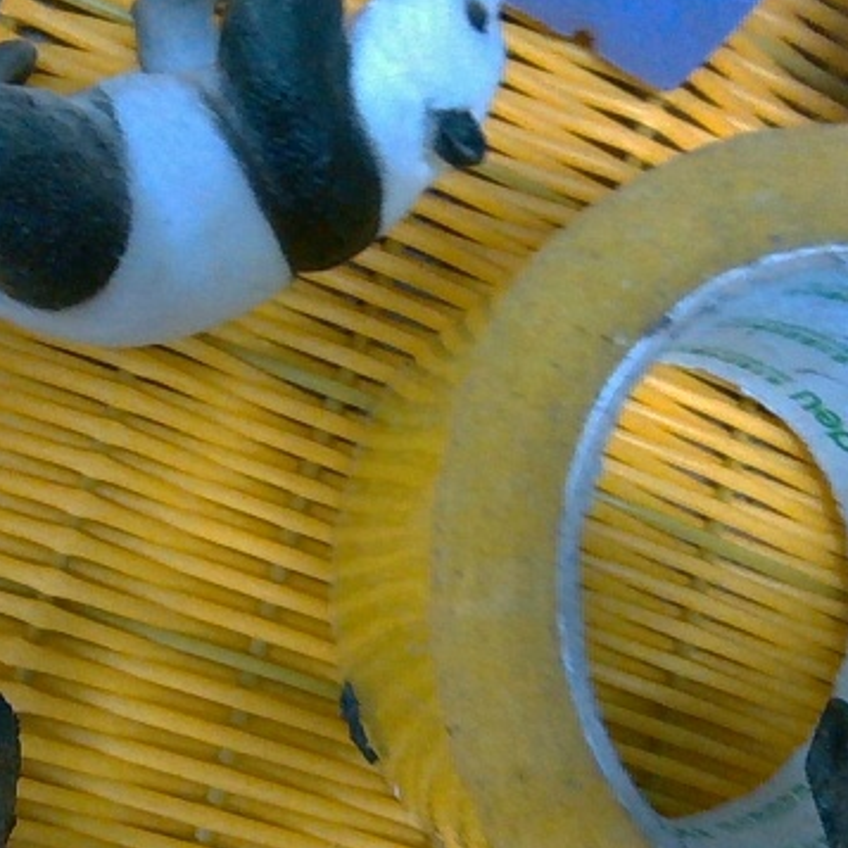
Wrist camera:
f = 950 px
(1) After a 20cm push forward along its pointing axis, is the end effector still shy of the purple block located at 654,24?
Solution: no
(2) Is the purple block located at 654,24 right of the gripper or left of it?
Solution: right
